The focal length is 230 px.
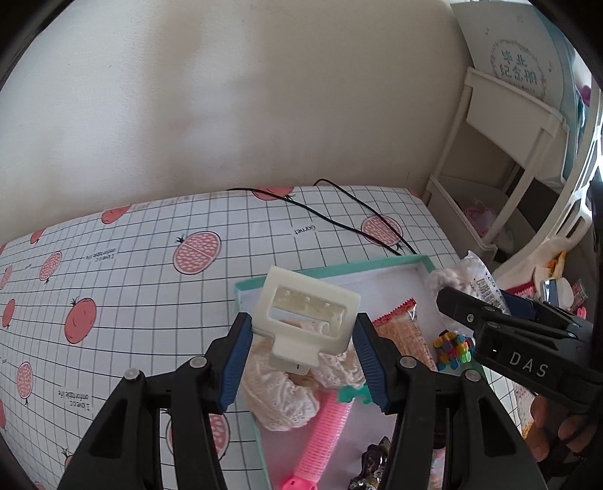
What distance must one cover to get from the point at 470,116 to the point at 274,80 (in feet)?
1.177

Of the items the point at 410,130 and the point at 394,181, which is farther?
the point at 394,181

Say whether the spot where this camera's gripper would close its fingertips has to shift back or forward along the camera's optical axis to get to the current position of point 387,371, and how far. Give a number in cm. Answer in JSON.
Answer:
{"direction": "back", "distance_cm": 6.0}

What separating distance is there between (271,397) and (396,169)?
18.46 inches

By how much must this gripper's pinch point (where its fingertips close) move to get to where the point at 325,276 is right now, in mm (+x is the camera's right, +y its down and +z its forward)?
(27, -17, 112)

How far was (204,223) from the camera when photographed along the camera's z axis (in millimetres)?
304

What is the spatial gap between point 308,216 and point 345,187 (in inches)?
4.01

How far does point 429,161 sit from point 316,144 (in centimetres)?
25.8

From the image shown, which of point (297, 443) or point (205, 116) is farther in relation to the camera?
point (205, 116)

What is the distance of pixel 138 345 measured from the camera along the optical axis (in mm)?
190

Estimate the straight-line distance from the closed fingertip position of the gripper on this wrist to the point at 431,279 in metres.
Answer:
0.097

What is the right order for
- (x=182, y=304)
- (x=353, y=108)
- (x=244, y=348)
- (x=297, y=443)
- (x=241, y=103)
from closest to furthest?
(x=244, y=348) < (x=297, y=443) < (x=182, y=304) < (x=241, y=103) < (x=353, y=108)

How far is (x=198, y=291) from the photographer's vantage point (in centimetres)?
23.9

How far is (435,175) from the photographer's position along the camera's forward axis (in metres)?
0.425

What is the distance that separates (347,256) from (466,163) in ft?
1.321

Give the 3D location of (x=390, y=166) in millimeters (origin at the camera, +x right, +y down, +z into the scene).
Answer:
(187, -193, 428)

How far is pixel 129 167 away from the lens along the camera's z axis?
0.328 metres

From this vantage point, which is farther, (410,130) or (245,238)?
(410,130)

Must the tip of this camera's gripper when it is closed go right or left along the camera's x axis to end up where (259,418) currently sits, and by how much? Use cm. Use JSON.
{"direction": "left", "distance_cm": 3.0}

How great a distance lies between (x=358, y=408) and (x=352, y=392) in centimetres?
4.2

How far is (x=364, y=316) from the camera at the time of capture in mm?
110

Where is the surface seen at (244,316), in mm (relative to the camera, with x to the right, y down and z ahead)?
(-27, 28, 108)

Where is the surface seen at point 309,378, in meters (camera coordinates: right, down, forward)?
(0.007, 0.091, 0.159)

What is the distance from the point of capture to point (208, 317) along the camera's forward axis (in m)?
0.222

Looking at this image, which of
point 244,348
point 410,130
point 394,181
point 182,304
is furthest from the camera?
point 394,181

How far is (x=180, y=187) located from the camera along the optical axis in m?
0.394

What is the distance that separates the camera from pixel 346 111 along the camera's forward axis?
33.2 centimetres
